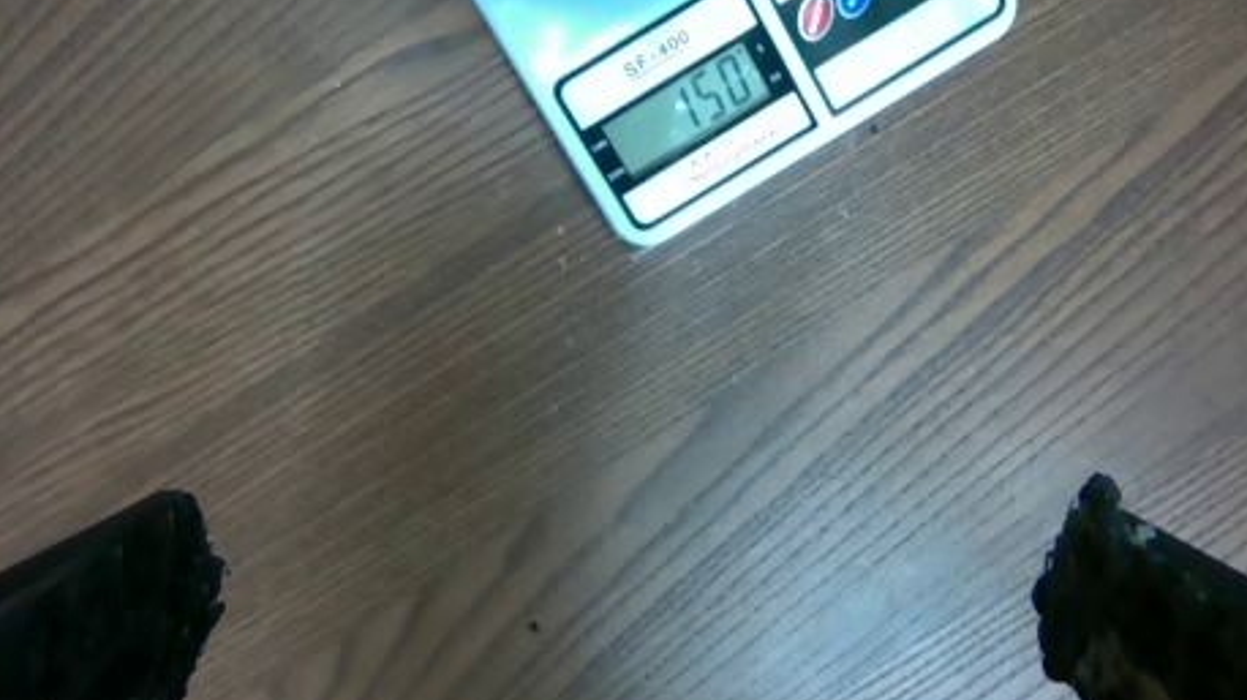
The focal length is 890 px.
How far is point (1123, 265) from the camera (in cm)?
31.8
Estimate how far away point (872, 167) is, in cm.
30.8
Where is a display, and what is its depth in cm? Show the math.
Location: (695, 107)
Endpoints: (616, 154), (759, 68)
Size in pixels = √((759 − 616)² + (154 − 68)²) = 167 px
Real size ≈ 5.4 cm
Depth = focal length × real size ÷ size in pixels = 890 × 5.4 ÷ 167 = 28.8 cm
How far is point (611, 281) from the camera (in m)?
0.306
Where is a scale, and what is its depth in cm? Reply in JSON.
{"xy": [720, 39], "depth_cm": 28.0}
